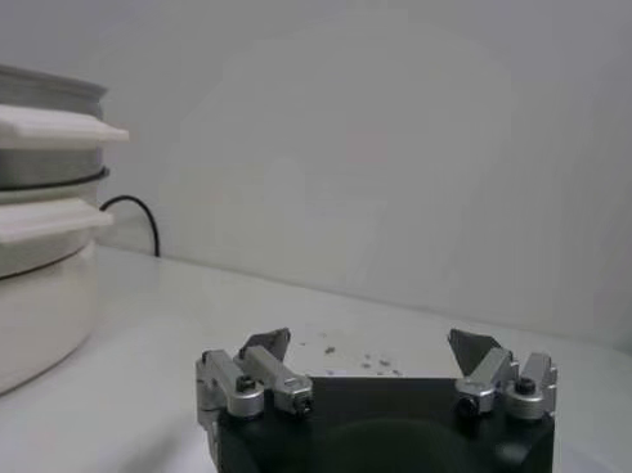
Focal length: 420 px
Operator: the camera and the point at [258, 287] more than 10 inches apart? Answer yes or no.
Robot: yes
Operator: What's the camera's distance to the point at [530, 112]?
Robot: about 17.7 inches
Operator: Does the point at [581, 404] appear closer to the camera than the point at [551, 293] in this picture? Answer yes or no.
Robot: yes
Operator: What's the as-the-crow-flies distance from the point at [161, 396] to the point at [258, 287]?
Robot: about 9.5 inches
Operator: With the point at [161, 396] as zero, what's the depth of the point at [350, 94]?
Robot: about 7.1 inches
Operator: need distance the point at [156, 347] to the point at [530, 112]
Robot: about 18.0 inches
